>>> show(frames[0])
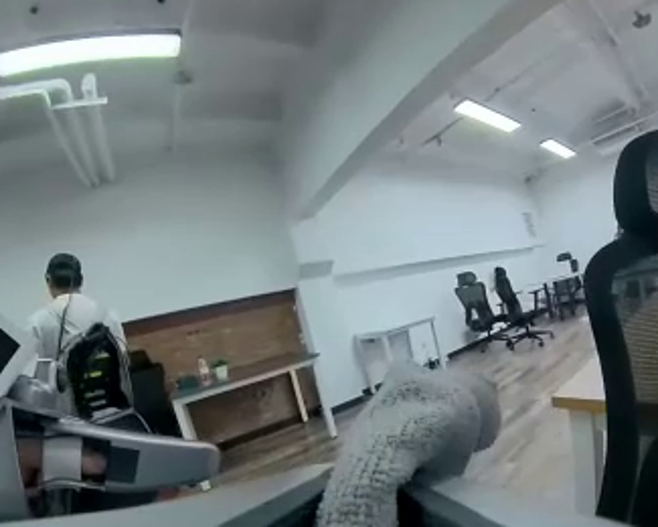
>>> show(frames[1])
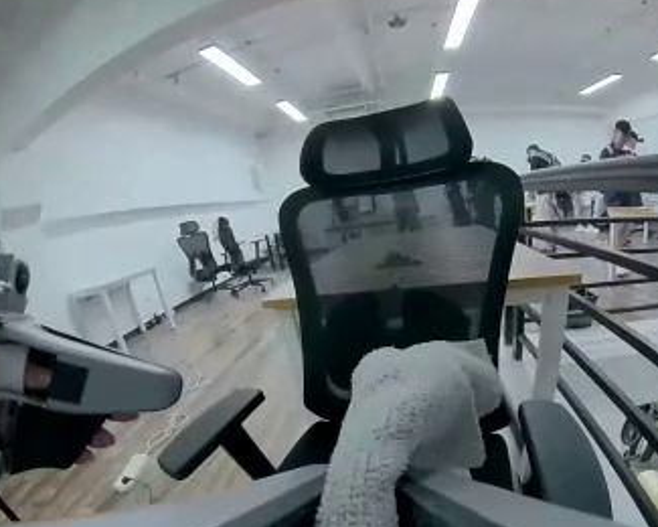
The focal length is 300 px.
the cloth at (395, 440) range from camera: 0.09 m
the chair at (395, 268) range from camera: 0.60 m
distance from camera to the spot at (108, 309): 2.56 m
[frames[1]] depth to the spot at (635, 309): 1.31 m
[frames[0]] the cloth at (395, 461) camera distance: 0.08 m
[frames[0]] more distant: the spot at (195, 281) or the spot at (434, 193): the spot at (434, 193)
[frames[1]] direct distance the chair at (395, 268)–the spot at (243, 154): 6.01 m
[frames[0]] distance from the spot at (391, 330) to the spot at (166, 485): 3.00 m
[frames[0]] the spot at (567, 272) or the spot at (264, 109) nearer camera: the spot at (264, 109)
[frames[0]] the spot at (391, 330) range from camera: 3.00 m
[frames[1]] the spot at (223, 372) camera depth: 2.05 m
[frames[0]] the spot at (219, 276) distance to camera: 2.90 m
